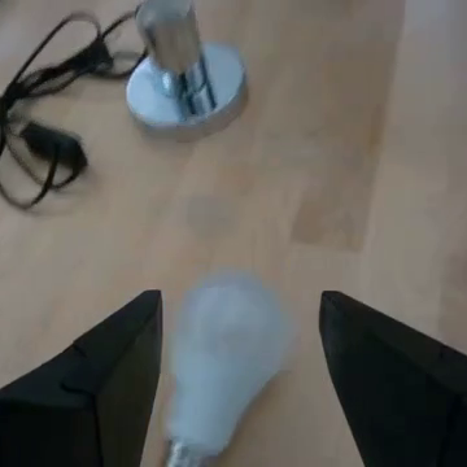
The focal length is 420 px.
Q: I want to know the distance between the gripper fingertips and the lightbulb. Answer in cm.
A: 11.2 cm
